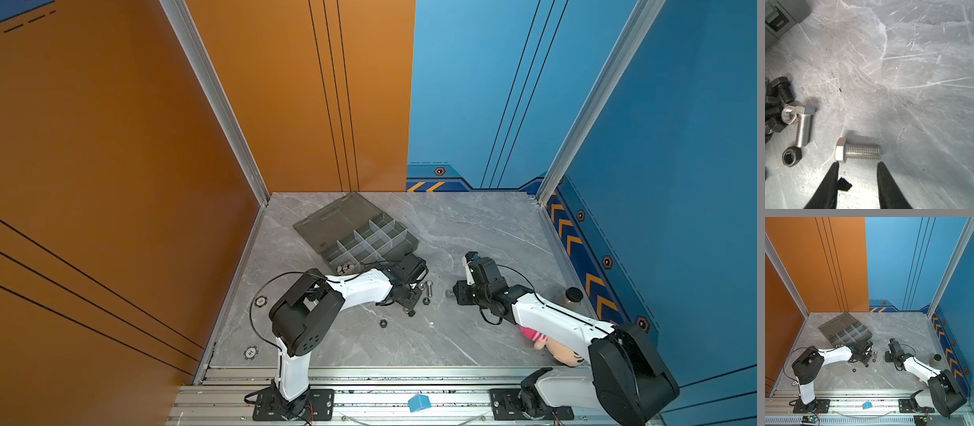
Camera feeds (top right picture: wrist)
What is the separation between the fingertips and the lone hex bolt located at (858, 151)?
34 mm
